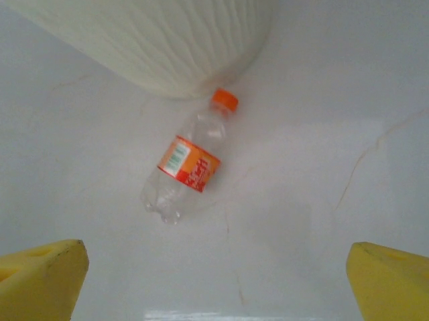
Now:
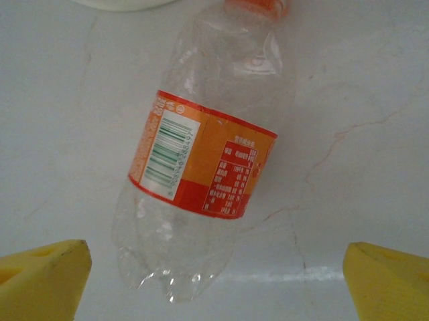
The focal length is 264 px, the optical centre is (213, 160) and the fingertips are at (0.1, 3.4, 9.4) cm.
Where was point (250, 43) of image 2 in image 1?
[214, 125]
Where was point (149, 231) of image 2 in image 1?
[162, 188]
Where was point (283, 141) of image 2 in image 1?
[226, 167]
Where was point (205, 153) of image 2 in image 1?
[190, 161]
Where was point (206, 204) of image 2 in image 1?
[187, 180]
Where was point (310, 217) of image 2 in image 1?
[233, 205]
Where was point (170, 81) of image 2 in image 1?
[182, 132]
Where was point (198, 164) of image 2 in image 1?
[186, 164]
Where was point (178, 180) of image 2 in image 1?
[178, 169]
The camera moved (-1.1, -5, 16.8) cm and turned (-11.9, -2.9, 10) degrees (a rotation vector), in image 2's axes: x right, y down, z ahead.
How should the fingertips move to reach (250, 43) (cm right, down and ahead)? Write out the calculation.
Same point in image 1: (214, 125)
Lens distortion: small, but the point shifts too little to triangulate reliably
Estimated depth ≈ 10.2 cm
Right of the camera = (x − centre x) × depth / focal length = (250 − 213) × 10.2 / 264 = 1.4 cm
Down from the camera = (y − centre y) × depth / focal length = (43 − 160) × 10.2 / 264 = -4.5 cm
Offset = (right, down, depth) − fingertips = (1.4, -4.5, 10.2) − (0.1, 3.4, 9.4) = (1.3, -7.9, 0.8) cm
Would closing now pinch that exact spot? no
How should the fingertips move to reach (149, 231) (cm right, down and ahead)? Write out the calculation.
Same point in image 1: (162, 188)
Lens distortion: small
Without the rotation = (162, 188) rotated by (11.9, 2.9, -10) degrees = (177, 140)
Parallax in y = 140 − 231 = -91 px
Pixels from centre = 140 − 160 = -20 px
Depth = (focal length × move down − pixels from centre × move ahead) / parallax = (264 × (-5) − (-20) × 16.8) / (-91) = (-1320 − (-336)) / (-91) = -984 / (-91) = 10.8 cm
Right of the camera = (x − centre x) × depth / focal length = (149 − 213) × 10.8 / 264 = -2.6 cm
Down from the camera = (y − centre y) × depth / focal length = (231 − 160) × 10.8 / 264 = 2.9 cm
Offset = (right, down, depth) − fingertips = (-2.6, 2.9, 10.8) − (0.1, 3.4, 9.4) = (-2.7, -0.5, 1.4) cm
Would closing now pinch that exact spot? maybe
